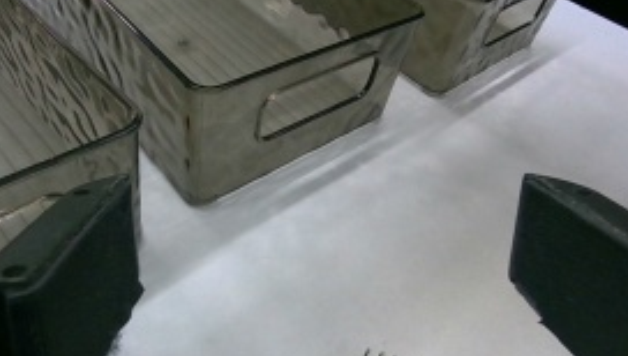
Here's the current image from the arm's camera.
From the lens, the point at <93, 216> is about 8.1 centimeters away.
The z-distance from the camera to the point at <559, 54> is 44.5 centimeters.
Depth comparison of the point at <33, 58> and the point at <389, 199>: the farther is the point at <389, 199>.
As for the point at <116, 160> and the point at <389, 156>, the farther away is the point at <389, 156>.
The point at <33, 58> and the point at <389, 156> are 20.3 centimeters apart.
The point at <476, 243> has a depth from the camera of 27.5 centimeters.
Between the point at <116, 160> and the point at <93, 216>, the distance is 10.7 centimeters.
